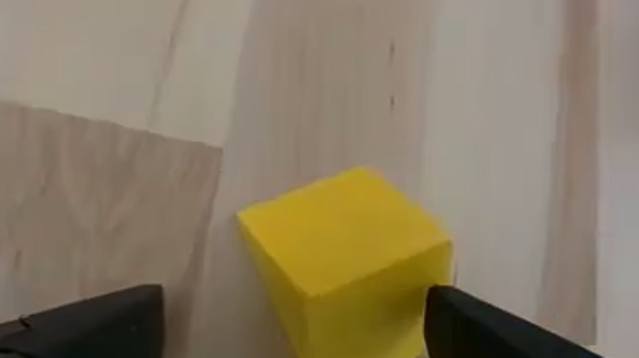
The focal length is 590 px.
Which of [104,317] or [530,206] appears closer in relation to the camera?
[104,317]

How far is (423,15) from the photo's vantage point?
0.473 ft

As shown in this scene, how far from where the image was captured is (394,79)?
137mm

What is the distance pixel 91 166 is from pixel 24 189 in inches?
0.52

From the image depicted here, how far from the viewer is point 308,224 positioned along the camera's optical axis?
4.34 inches

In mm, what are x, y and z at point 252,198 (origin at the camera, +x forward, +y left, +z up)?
(118, 14, -4)

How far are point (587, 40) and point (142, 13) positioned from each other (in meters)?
0.108

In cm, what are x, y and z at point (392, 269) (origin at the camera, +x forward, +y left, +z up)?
(10.4, -1.2, -1.6)

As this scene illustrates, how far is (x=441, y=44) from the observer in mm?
143

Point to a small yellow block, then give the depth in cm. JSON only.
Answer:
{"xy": [346, 280], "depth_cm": 10.0}

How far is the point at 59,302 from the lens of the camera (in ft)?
0.332

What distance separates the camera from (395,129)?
133 mm

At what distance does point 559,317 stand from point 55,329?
10.5 centimetres

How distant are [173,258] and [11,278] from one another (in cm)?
3.0

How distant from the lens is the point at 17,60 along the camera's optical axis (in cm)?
11.1

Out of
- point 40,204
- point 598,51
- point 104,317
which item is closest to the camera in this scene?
point 104,317

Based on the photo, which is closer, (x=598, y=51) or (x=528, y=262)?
(x=528, y=262)

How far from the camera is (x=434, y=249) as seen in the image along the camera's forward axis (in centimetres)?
10.7
